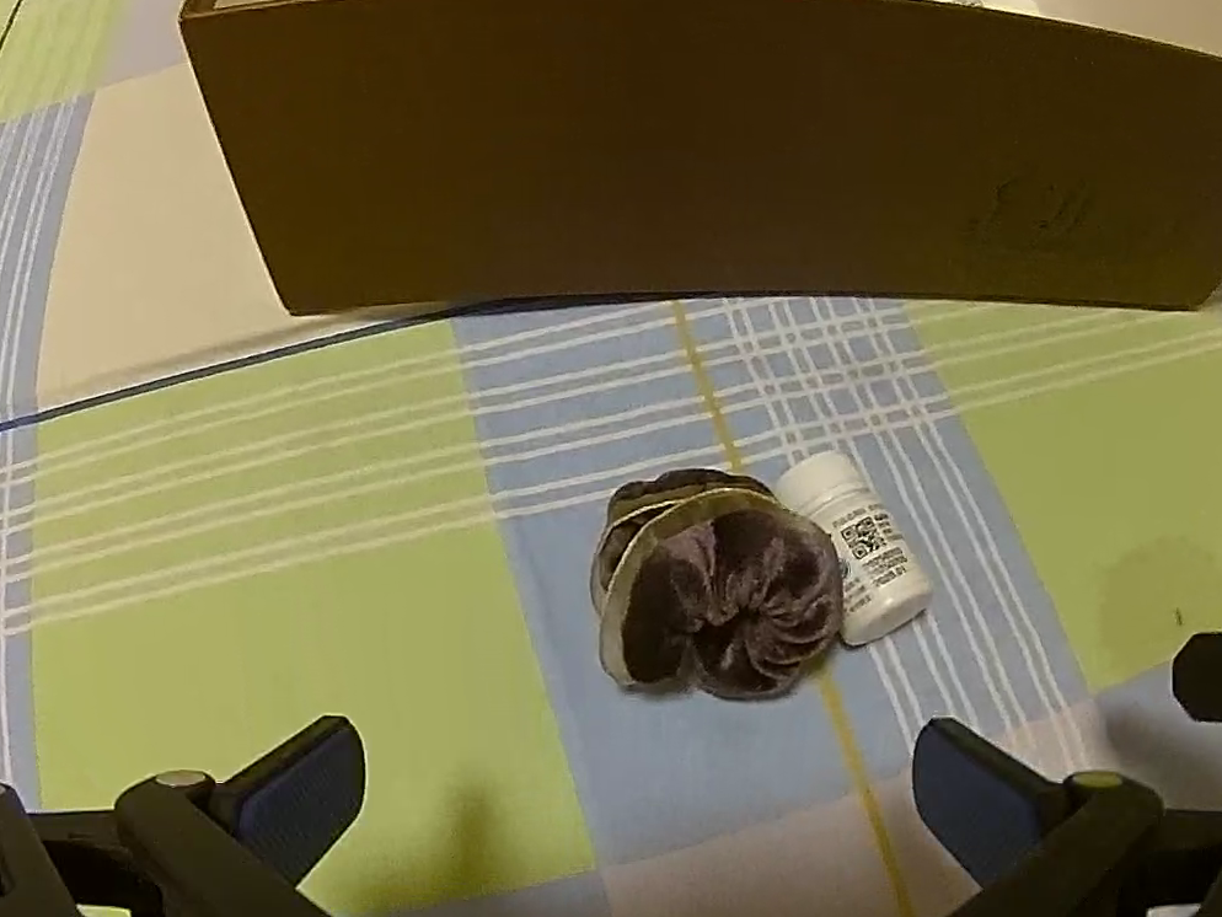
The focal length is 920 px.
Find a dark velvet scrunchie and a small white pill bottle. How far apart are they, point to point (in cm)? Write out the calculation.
Dark velvet scrunchie: at (722, 595), depth ≈ 20.4 cm
Small white pill bottle: at (857, 546), depth ≈ 22.8 cm
Gap across the image ≈ 3.8 cm
Depth gap = 22.8 − 20.4 = 2.4 cm
Total distance = √(gap across the image² + depth gap²) = √(3.8² + 2.4²) = 4.5 cm
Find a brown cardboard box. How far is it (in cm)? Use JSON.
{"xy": [765, 146], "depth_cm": 22.9}
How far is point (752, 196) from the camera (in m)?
0.248
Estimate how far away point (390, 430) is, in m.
0.265
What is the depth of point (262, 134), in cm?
20.7
